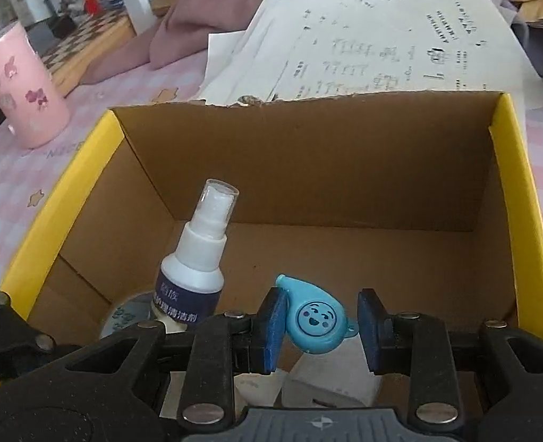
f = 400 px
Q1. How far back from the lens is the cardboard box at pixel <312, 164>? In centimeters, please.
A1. 23.5 centimeters.

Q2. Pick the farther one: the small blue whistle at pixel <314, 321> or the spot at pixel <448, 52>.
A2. The spot at pixel <448, 52>.

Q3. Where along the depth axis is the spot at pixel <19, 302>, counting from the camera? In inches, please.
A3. 6.8 inches.

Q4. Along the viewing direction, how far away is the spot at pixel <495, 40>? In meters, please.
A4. 0.352 meters.

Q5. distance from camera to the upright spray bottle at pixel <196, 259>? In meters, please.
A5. 0.186 meters.

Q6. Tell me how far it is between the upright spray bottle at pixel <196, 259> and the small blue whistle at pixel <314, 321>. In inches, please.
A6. 3.1 inches.

